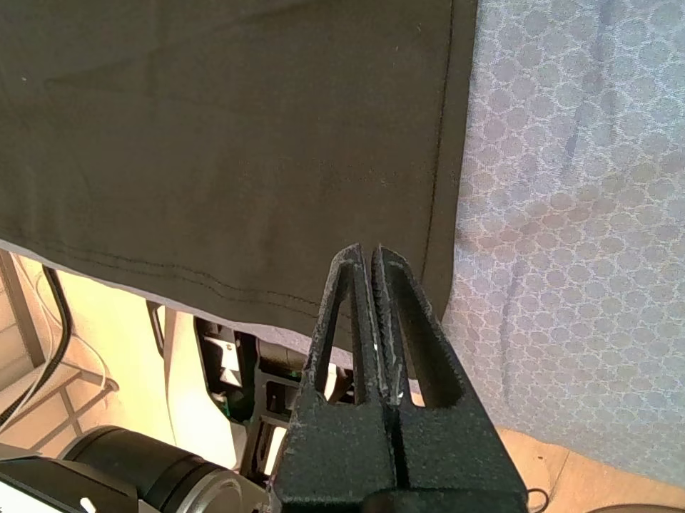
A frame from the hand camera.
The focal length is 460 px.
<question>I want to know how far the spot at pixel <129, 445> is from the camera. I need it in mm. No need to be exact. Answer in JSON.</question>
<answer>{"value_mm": 455}</answer>
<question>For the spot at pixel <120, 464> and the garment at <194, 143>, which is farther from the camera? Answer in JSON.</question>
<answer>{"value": "spot at pixel <120, 464>"}</answer>
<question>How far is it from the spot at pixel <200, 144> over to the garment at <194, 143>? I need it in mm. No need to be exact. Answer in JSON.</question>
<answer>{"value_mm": 3}</answer>
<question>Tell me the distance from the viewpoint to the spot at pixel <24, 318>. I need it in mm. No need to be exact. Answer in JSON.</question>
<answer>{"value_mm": 1572}</answer>
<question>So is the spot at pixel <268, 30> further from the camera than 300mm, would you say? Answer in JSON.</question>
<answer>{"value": false}</answer>
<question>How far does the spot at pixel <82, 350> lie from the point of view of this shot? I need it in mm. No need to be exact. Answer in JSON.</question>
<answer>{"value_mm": 1596}</answer>
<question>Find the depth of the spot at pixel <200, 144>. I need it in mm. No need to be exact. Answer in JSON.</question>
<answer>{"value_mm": 201}</answer>
